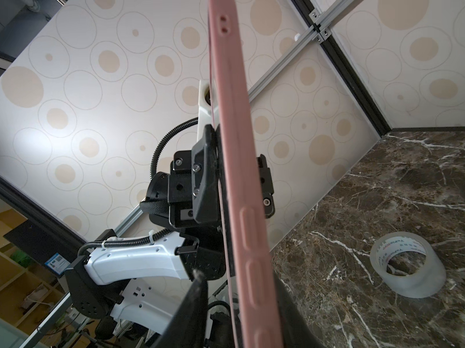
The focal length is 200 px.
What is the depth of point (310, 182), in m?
0.74
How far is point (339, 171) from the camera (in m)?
0.75
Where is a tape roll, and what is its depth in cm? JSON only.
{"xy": [421, 284], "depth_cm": 31.9}
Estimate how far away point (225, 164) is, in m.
0.07
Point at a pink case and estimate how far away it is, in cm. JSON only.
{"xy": [261, 326], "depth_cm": 5.4}
